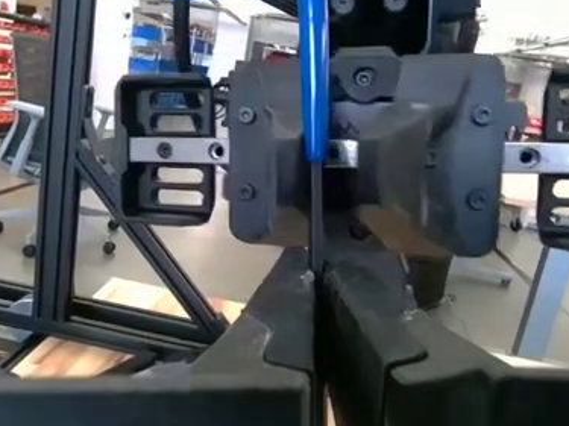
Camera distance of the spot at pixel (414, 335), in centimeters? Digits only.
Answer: 6.9
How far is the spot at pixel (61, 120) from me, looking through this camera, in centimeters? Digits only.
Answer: 51.1
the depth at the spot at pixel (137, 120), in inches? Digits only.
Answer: 7.3
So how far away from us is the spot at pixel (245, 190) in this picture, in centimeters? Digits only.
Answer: 14.8
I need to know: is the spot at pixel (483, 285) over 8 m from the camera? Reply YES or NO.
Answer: NO
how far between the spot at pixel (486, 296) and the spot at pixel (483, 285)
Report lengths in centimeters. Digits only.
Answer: 17.7
